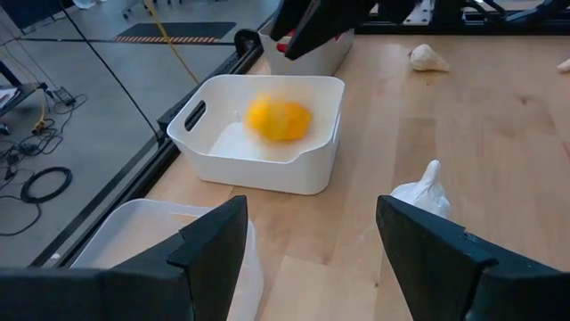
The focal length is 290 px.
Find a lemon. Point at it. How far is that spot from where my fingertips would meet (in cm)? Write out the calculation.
Where the fingertips would meet: at (314, 213), depth ≈ 11.0 cm
Lemon: at (278, 117), depth ≈ 38.0 cm
Forward = object depth - fingertip depth = 38.0 - 11.0 = 27.0 cm
Right of the fingertips ≈ -2.2 cm
Down from the fingertips ≈ -7.9 cm
Distance = sqrt(forward^2 + right^2 + down^2) = sqrt(27.0^2 + (-2.2)^2 + (-7.9)^2) = 28.2 cm
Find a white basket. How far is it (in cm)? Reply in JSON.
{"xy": [234, 160], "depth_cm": 32.1}
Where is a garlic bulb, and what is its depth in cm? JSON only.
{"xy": [426, 61], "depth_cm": 47.3}
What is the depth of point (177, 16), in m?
3.544
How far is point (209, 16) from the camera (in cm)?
337.9
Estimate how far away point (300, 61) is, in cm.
49.2
